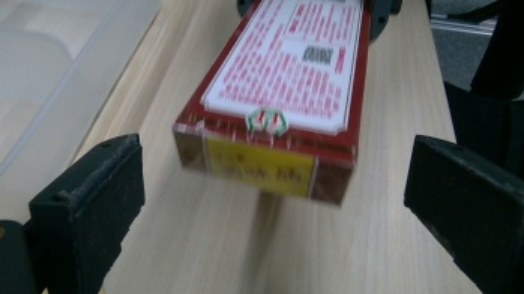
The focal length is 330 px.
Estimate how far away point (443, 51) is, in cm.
121.2
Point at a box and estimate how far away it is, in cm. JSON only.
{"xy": [266, 125], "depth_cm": 10.5}
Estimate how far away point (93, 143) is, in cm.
20.1
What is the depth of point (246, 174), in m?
0.11
